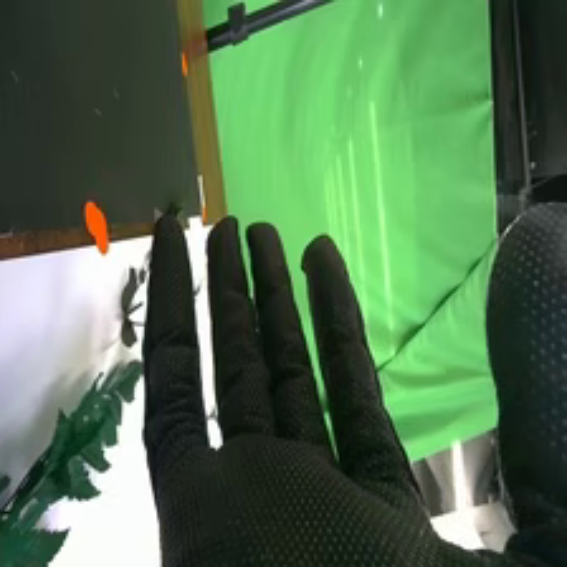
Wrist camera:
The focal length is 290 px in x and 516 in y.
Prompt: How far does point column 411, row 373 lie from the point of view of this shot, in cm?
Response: 137.7 cm

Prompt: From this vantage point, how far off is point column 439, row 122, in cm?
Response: 124.8 cm

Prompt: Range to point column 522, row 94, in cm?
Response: 205.1 cm

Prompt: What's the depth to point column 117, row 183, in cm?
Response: 21.5 cm

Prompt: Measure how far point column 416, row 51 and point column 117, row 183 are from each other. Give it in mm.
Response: 1310 mm

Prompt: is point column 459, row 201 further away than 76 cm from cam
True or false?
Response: True

